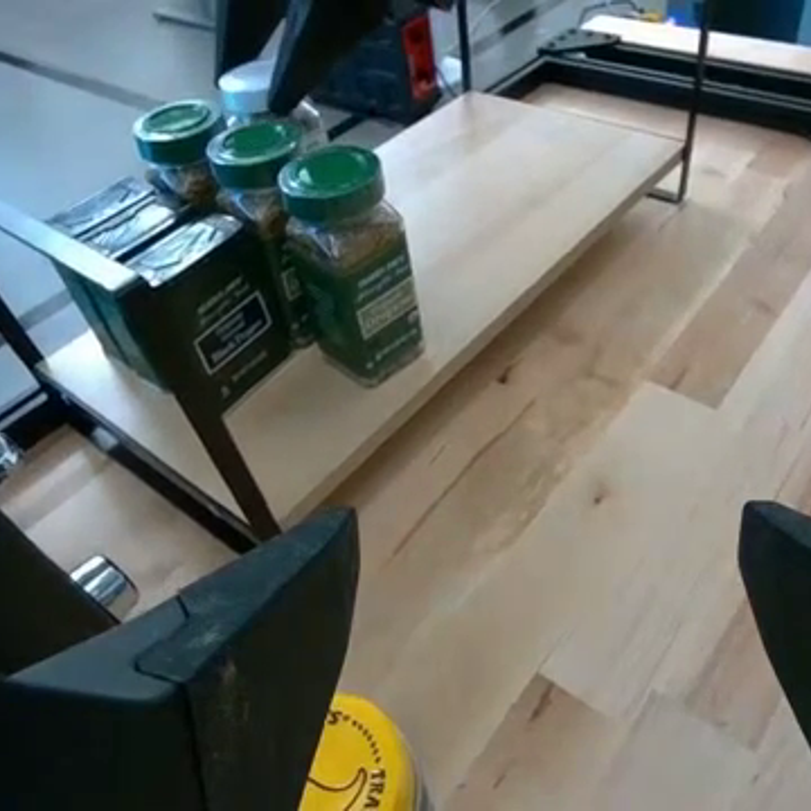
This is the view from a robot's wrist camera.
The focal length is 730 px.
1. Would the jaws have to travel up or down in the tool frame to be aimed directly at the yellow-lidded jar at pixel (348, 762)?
down
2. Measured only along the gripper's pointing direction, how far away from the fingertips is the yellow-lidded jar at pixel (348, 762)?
4.9 centimeters
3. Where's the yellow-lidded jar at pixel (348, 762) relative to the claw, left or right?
left
